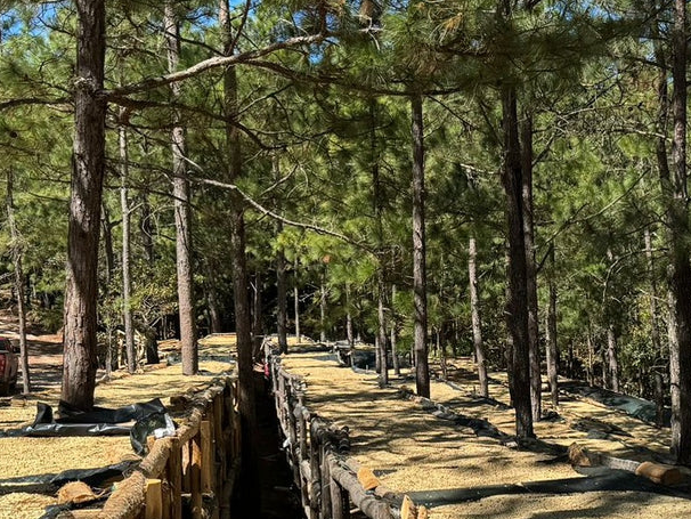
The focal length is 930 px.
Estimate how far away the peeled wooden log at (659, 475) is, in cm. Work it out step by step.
Endpoints: (635, 467), (684, 479)
Physical span: about 34.0 cm
Span in the image = sqrt((684 - 635)^2 + (479 - 467)^2) = 50 px
Depth = focal length * physical span / span in the image = 930 * 34.0 / 50 = 632.4 cm
